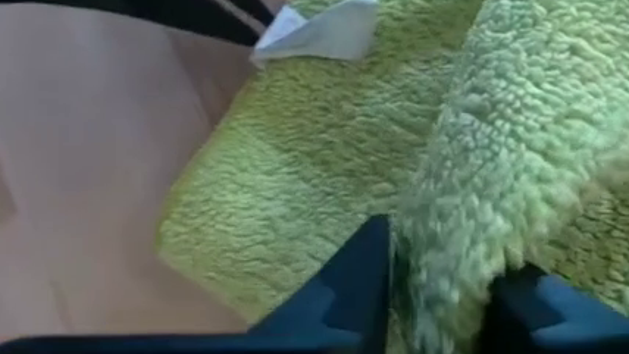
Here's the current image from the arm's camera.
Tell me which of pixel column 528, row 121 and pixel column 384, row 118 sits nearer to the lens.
pixel column 528, row 121

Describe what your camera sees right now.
A fuzzy cloth lies on a pale, wood-like surface, with part of it raised in a fold between my dark jaws. A small white piece sticks out at its far edge, next to dark strips at the top of the view. The picture is a little blurry.

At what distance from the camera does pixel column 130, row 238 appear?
about 172 mm

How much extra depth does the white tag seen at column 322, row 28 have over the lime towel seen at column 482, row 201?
about 68 mm

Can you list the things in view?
I can see a green fuzzy towel, a white tag, some black strips, a pale surface and my dark gripper jaws.

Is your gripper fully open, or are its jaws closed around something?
My jaws look closed around a fold of the fuzzy fabric.

